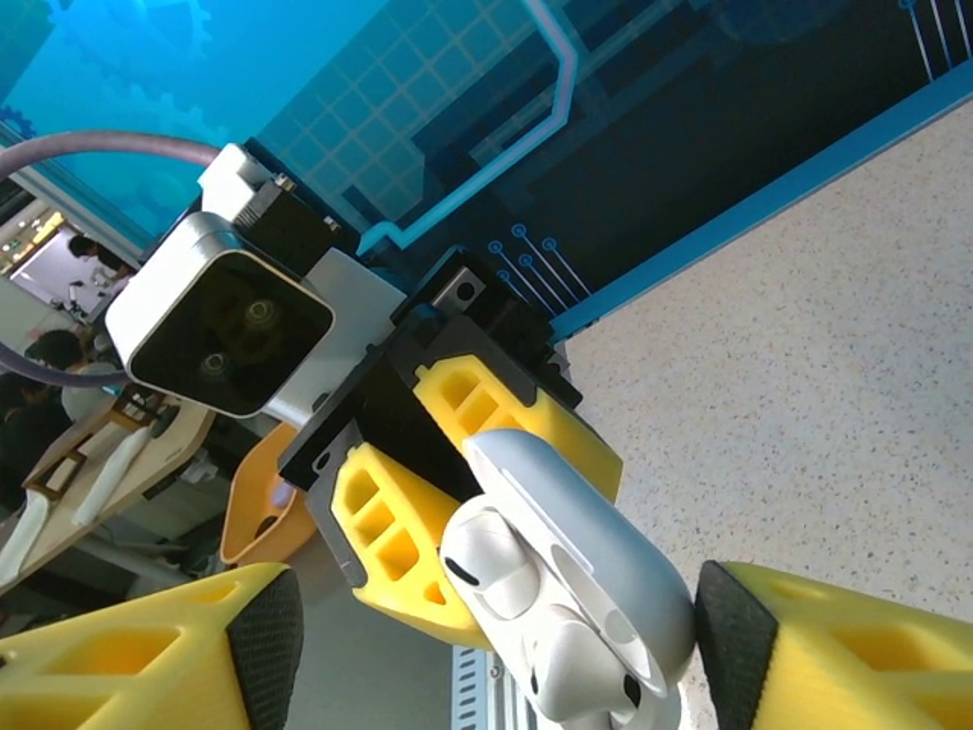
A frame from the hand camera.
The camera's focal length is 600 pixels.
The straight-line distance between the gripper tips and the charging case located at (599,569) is 0.017 metres.
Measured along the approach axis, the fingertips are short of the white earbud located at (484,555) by 0.023 metres.
